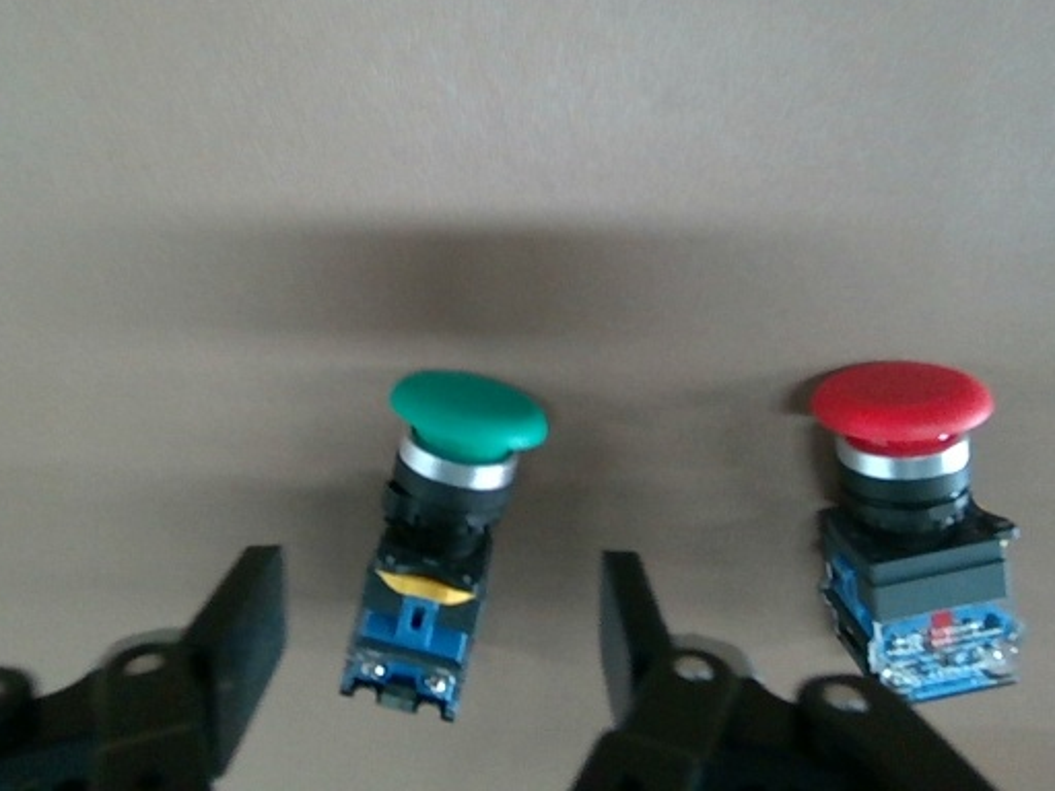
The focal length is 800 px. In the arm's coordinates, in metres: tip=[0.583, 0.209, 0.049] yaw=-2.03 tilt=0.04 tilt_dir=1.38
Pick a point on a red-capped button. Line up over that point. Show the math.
Red-capped button: at (895, 408)
Going straight down, the gripper lands at: (458, 532)
Offset right in the picture ≈ 0.103 m
Offset up in the picture ≈ 0.029 m
Picture right, in the arm's axes = (cos(yaw), sin(yaw)) = (cos(-2.03), sin(-2.03)) = (-0.443, -0.896)
Picture up, in the arm's axes = (-sin(yaw), cos(yaw)) = (0.896, -0.443)
Move = offset right × picture right + offset up × picture up = 0.103 × (-0.443, -0.896) + 0.029 × (0.896, -0.443) = (-0.020, -0.105) m
New position = tip + move = (0.583, 0.209) + (-0.020, -0.105) = (0.563, 0.104) m
Length of the move = √((-0.020)² + (-0.105)²) = 0.107 m
Lined up before moving (within 0.02 m)? 0.107 ≥ 0.02, so no
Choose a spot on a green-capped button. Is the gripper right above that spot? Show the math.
Green-capped button: at (468, 419)
Going straight down, the gripper lands at: (458, 532)
Offset right in the picture ≈ 0.002 m
Offset up in the picture ≈ 0.027 m
Picture right, in the arm's axes = (cos(yaw), sin(yaw)) = (cos(-2.03), sin(-2.03)) = (-0.443, -0.896)
Picture up, in the arm's axes = (-sin(yaw), cos(yaw)) = (0.896, -0.443)
Move = offset right × picture right + offset up × picture up = 0.002 × (-0.443, -0.896) + 0.027 × (0.896, -0.443) = (0.023, -0.014) m
New position = tip + move = (0.583, 0.209) + (0.023, -0.014) = (0.606, 0.195) m
Length of the move = √(0.023² + (-0.014)²) = 0.027 m
Lined up (within 0.02 m)? 0.027 ≥ 0.02, so no
